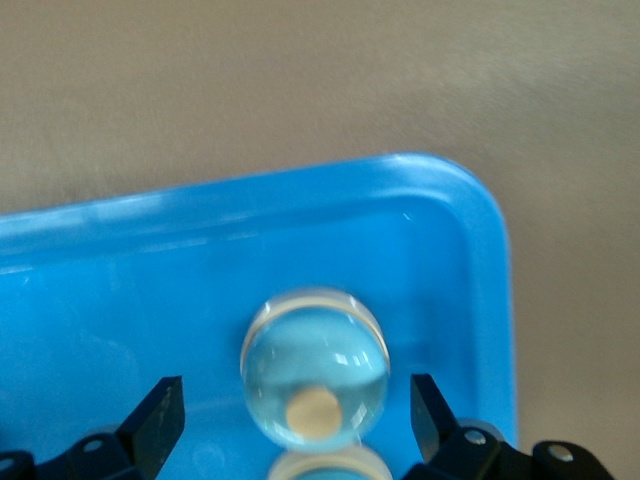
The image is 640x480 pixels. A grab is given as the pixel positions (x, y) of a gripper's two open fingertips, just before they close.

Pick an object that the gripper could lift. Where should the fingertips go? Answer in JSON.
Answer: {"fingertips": [[222, 350], [409, 357]]}

